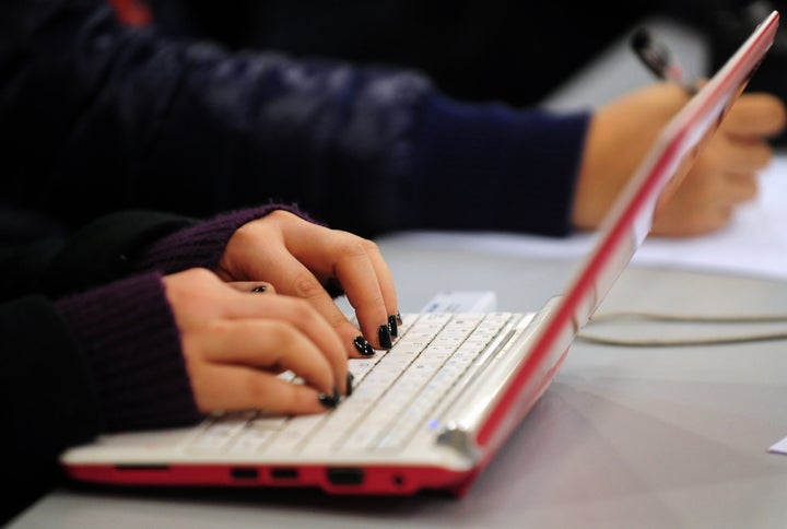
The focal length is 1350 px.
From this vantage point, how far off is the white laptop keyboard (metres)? 0.552
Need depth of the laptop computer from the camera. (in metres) 0.552
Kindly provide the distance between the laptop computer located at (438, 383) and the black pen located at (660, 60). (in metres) 0.439
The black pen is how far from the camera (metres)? 0.916
